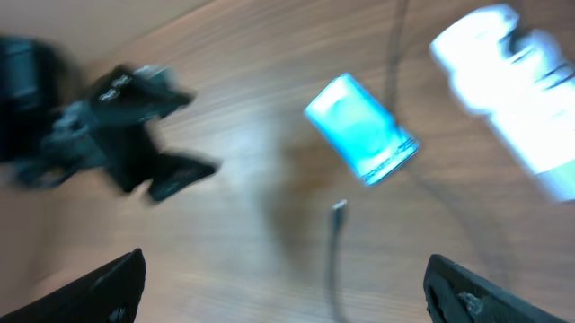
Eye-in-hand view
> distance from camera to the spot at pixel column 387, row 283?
32.9 centimetres
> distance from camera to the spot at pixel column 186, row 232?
51.0 centimetres
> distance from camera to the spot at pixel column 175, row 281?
50.2 centimetres
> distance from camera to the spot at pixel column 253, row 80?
49.3 centimetres
